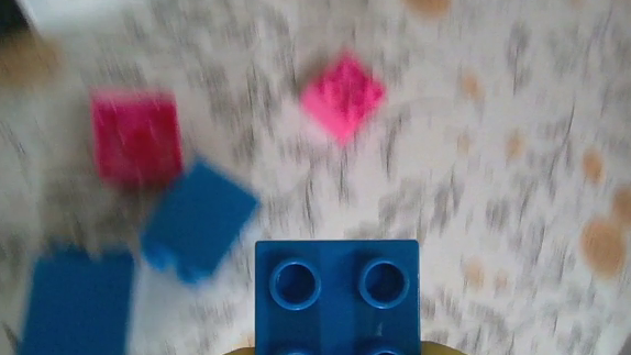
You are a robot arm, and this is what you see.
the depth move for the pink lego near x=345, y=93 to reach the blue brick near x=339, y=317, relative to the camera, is closer
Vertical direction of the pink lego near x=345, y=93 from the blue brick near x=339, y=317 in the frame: up
